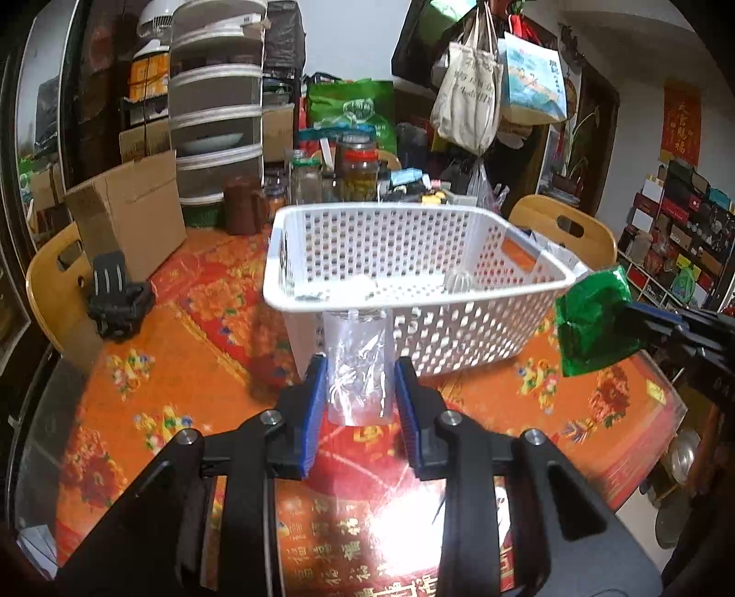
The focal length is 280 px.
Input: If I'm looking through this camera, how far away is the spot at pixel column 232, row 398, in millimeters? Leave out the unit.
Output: 249
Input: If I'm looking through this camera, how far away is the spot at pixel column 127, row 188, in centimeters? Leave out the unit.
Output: 31.0
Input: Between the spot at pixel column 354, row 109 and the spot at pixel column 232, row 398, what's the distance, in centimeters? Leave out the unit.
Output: 112.8
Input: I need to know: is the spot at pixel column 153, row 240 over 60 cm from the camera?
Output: No.
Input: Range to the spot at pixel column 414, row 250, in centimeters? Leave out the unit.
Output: 40.8
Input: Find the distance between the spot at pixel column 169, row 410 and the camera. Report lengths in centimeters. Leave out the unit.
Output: 22.1
